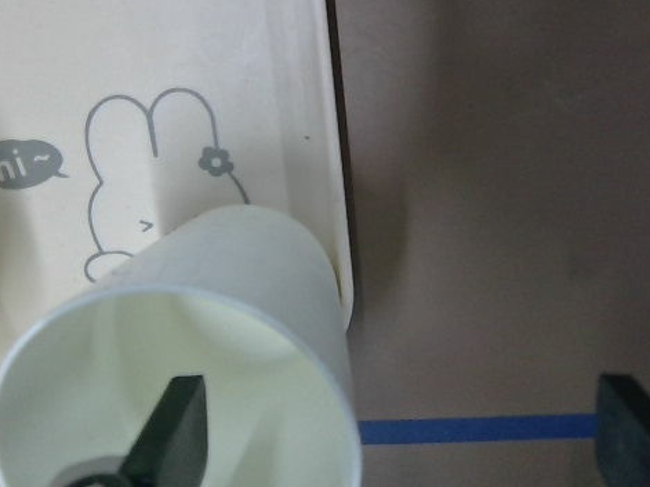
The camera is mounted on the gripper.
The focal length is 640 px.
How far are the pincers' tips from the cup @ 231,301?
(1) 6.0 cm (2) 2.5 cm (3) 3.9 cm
1
